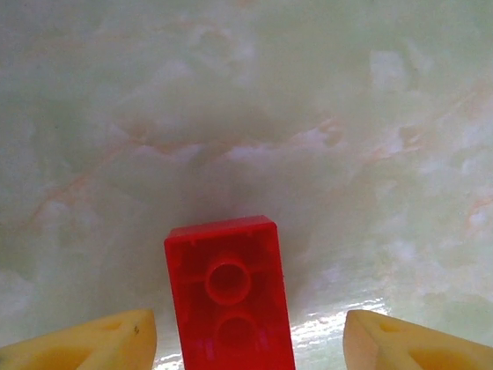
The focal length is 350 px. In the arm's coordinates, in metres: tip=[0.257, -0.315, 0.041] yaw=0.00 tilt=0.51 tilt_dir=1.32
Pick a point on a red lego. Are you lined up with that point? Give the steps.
Red lego: at (223, 263)
Where the gripper would land: (247, 299)
Gap right in the picture ≈ -0.007 m
Gap up in the picture ≈ 0.011 m
Picture right, in the arm's axes = (cos(yaw), sin(yaw)) = (cos(0.00), sin(0.00)) = (1.000, 0.000)
Picture up, in the arm's axes = (-sin(yaw), cos(yaw)) = (0.000, 1.000)
Move = gap right · picture right + gap up · picture up = -0.007 · (1.000, 0.000) + 0.011 · (0.000, 1.000) = (-0.007, 0.011) m
Target = tip + move = (0.257, -0.315) + (-0.007, 0.011) = (0.250, -0.304) m
Distance to move = √((-0.007)² + 0.011²) = 0.013 m
Lined up (within 0.02 m)? 0.013 < 0.02, so yes
